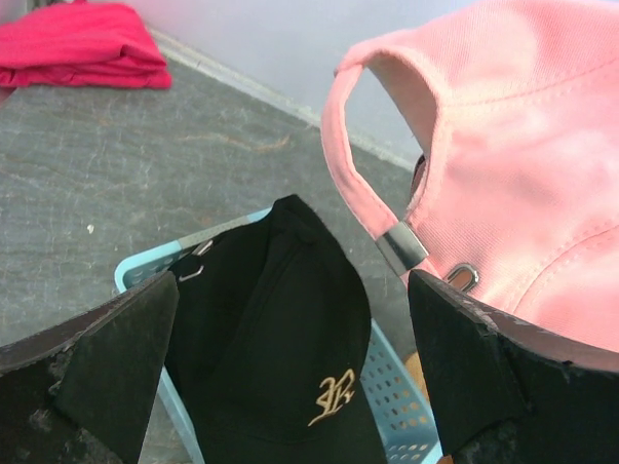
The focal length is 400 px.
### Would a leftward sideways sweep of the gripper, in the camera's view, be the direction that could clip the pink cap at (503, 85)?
No.

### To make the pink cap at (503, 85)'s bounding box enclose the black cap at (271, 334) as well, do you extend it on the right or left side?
Left.

